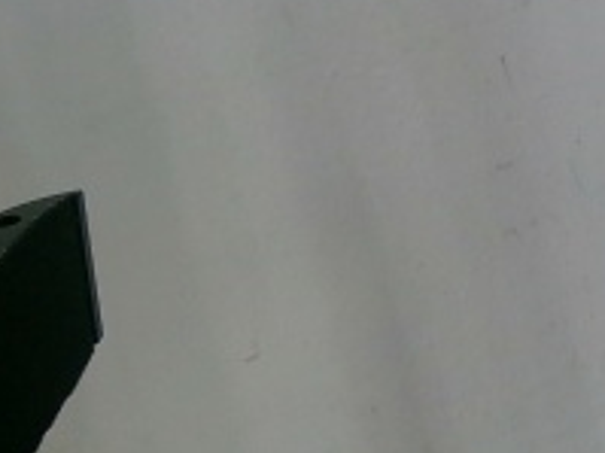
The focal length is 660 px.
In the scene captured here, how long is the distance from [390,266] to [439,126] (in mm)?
61

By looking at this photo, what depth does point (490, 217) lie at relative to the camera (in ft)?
0.884

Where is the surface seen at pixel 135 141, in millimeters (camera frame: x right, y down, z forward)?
(-68, -35, 271)

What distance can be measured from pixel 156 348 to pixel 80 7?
0.469ft

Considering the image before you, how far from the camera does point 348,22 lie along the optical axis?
0.886 feet

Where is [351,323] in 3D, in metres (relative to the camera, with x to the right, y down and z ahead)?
(0.020, 0.039, 0.270)

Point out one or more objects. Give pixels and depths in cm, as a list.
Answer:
- white mat [375,110]: 27.0 cm

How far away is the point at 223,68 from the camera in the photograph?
271mm

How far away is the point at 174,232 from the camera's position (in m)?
0.271

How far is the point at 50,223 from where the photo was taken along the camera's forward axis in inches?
3.57

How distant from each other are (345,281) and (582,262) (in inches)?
3.87

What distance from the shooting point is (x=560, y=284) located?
10.60 inches

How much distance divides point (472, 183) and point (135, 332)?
14.9 centimetres

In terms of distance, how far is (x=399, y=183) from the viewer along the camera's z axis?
0.886 ft

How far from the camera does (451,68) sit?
0.885ft
